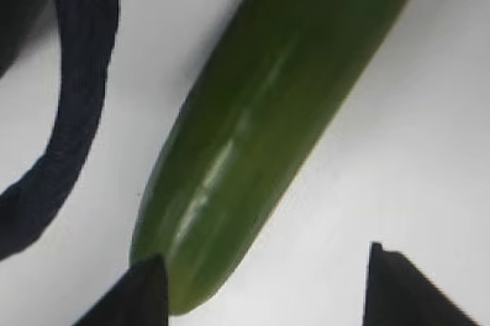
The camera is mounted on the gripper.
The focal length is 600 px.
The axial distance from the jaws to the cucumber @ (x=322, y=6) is 0.09 metres.
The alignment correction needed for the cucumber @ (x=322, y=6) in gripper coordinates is 0.02 metres to the right and 0.04 metres up.
